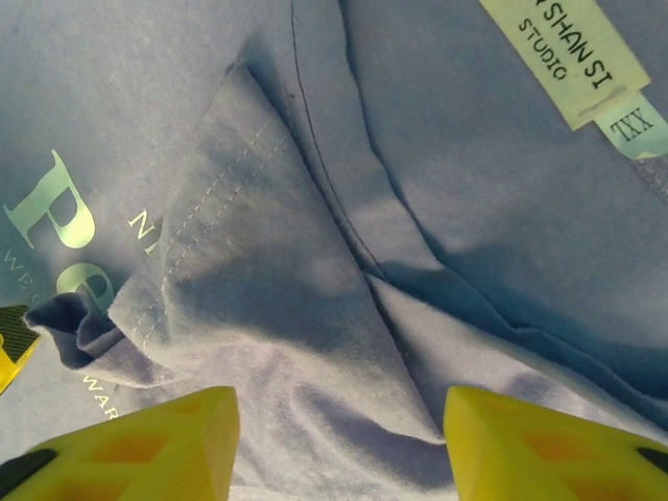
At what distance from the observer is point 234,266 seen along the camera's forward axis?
126mm

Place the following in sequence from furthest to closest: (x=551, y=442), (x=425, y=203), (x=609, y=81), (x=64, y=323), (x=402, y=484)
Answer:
1. (x=64, y=323)
2. (x=402, y=484)
3. (x=425, y=203)
4. (x=609, y=81)
5. (x=551, y=442)

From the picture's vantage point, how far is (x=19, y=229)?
185mm

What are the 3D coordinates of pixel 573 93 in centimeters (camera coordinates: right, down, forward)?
(5.6, -3.8, 9.6)

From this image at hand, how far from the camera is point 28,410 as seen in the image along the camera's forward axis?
0.752 feet

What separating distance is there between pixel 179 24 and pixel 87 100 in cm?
5.0

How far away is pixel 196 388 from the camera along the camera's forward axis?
6.41 inches

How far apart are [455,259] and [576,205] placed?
33 mm

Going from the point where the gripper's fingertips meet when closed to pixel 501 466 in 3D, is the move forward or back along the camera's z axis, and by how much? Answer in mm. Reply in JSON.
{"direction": "back", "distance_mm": 29}

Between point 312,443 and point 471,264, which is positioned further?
point 312,443

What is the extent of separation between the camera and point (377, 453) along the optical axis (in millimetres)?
143

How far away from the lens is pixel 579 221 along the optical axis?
0.338 ft

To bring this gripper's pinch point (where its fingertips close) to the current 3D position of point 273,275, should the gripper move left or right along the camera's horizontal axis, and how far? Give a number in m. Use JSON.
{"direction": "left", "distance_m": 0.021}

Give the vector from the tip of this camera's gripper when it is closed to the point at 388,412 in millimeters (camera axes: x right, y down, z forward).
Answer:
(15, 14, 31)

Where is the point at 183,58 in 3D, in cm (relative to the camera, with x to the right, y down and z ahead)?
(-4.9, -6.3, 13.0)

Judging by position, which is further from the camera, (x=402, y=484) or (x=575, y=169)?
(x=402, y=484)

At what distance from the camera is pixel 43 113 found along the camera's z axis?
0.522 feet

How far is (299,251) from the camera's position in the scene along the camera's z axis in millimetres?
127

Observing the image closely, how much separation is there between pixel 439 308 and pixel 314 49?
0.082 meters

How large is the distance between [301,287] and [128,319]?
0.206ft

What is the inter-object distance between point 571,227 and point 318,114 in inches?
2.96

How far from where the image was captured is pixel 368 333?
0.408 feet

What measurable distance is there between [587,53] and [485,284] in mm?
61

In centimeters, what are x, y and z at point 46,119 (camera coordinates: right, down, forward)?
(-11.4, -5.3, 15.9)

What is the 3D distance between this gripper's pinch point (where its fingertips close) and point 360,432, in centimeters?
6.1

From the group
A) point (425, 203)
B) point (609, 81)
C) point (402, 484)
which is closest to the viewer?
point (609, 81)

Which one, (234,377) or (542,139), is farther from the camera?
(234,377)
